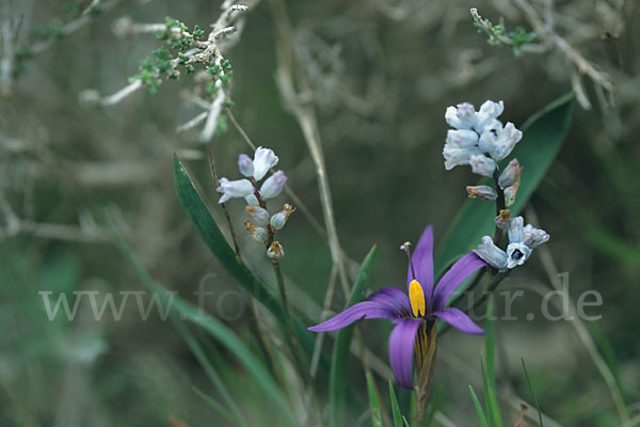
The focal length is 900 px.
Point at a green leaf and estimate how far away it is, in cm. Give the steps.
Position in the image: (229, 254)
Opposite edges: (174, 156), (323, 367)
Size in the image = √((323 - 174)² + (367 - 156)²) = 258 px
Real size ≈ 6.4 cm
Distance from the camera = focal length · real size / size in the image = 900 · 6.4 / 258 = 22.3 cm
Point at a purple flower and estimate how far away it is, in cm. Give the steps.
Position in the image: (414, 305)
Opposite edges: (316, 331), (476, 256)
Size in the image = √((476 - 316)² + (331 - 256)²) = 177 px
Real size ≈ 4.2 cm
Distance from the camera = focal length · real size / size in the image = 900 · 4.2 / 177 = 21.4 cm
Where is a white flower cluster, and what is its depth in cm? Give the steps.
Position in the image: (259, 198)
Opposite edges: (246, 155), (275, 259)
Size in the image = √((275 - 246)² + (259 - 155)²) = 108 px
Real size ≈ 2.5 cm
Distance from the camera = focal length · real size / size in the image = 900 · 2.5 / 108 = 20.8 cm
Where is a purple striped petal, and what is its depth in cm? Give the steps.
Position in the image: (355, 315)
Opposite edges: (308, 328), (393, 310)
Size in the image = √((393 - 308)² + (328 - 310)²) = 87 px
Real size ≈ 2.0 cm
Distance from the camera = focal length · real size / size in the image = 900 · 2.0 / 87 = 20.7 cm
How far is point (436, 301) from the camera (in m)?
0.215
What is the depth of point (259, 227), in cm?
21.3
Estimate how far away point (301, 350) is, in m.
0.247
